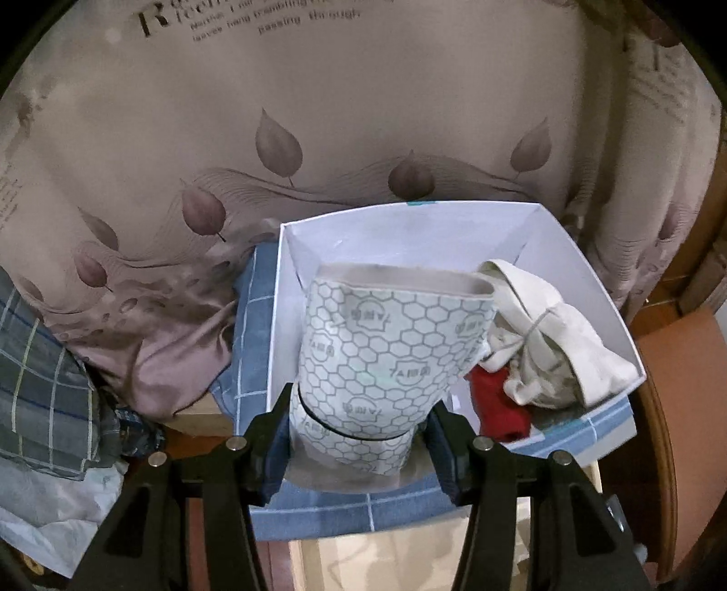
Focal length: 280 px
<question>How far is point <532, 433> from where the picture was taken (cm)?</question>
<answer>Approximately 18.3cm</answer>
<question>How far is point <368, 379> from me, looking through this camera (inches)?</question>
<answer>Approximately 2.7in</answer>
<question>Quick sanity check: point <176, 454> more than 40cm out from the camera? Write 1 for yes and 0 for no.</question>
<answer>1</answer>
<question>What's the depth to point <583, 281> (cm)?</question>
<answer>Approximately 20.5cm</answer>
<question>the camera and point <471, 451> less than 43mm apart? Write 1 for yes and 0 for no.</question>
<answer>0</answer>
